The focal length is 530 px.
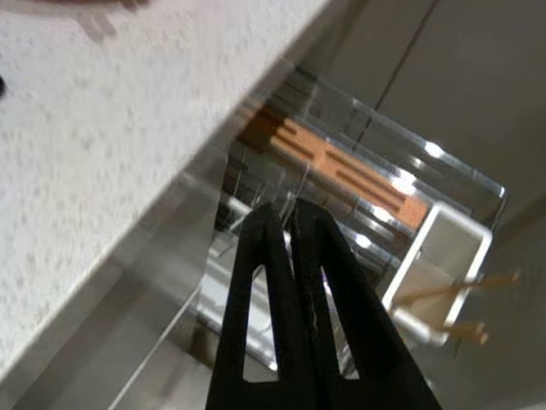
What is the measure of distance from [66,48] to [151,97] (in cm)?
5.7

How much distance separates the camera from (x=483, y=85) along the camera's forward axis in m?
0.719

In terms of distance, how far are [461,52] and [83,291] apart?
23.95 inches

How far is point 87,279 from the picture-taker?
0.237 meters

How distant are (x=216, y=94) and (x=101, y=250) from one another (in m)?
0.109

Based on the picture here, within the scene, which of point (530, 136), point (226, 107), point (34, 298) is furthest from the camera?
point (530, 136)

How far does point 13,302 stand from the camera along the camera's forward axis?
0.223m

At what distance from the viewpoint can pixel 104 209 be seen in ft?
0.831

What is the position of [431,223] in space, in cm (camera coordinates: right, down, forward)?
(18.6, 2.2, 63.9)

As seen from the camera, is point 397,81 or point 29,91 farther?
point 397,81

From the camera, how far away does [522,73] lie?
68.1 centimetres

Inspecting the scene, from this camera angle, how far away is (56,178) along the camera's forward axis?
25.5cm

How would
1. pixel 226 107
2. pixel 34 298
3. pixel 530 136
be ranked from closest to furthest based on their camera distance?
1. pixel 34 298
2. pixel 226 107
3. pixel 530 136

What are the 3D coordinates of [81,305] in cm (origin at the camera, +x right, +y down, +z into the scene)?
(-9.3, 4.8, 24.8)

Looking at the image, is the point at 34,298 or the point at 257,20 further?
the point at 257,20

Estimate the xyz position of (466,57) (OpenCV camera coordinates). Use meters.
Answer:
(0.243, -0.186, 0.703)

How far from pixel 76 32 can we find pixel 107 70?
33 millimetres

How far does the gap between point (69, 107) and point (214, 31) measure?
3.77 inches

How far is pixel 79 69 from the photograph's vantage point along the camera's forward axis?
11.33 inches

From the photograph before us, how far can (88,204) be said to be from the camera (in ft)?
0.828

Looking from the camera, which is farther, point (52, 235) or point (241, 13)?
point (241, 13)

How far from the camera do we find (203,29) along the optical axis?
1.029 feet
